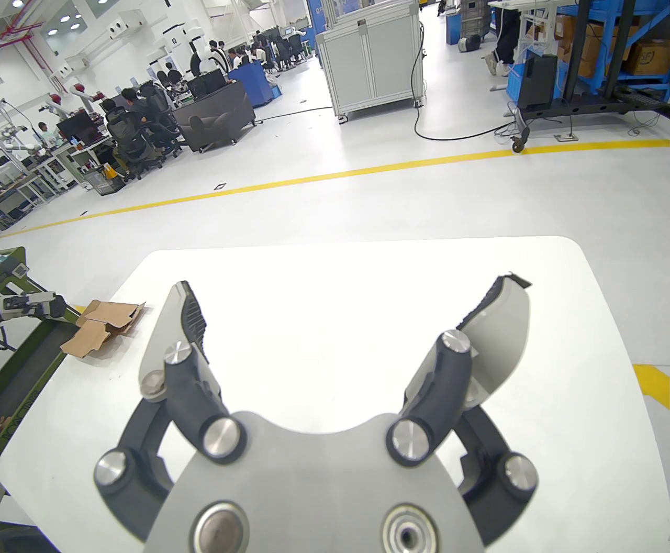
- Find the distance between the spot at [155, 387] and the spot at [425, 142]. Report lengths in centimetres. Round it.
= 237
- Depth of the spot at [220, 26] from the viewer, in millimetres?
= 4581
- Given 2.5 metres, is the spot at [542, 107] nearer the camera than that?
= Yes.
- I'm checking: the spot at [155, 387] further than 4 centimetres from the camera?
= Yes.
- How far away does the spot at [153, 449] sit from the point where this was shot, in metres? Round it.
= 0.07
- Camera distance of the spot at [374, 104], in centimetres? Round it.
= 249
